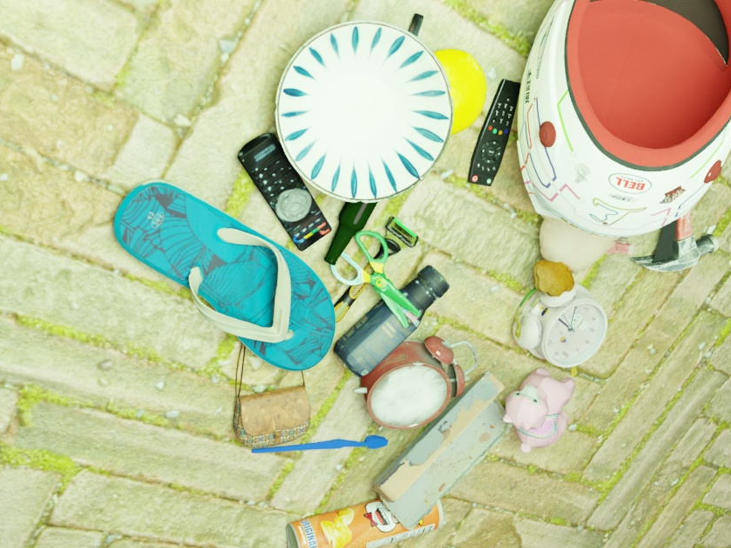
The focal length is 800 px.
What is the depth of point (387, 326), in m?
0.947
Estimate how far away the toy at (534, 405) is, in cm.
110.6
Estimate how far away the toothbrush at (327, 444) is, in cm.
104.9
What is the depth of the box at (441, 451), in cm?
107.4
